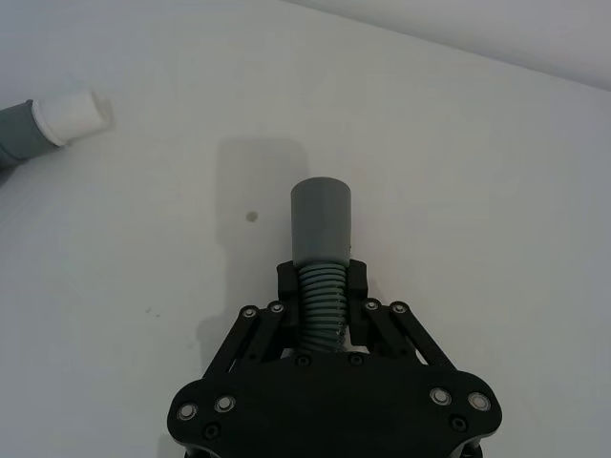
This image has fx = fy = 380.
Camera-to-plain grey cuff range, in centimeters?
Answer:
approximately 16.2 cm
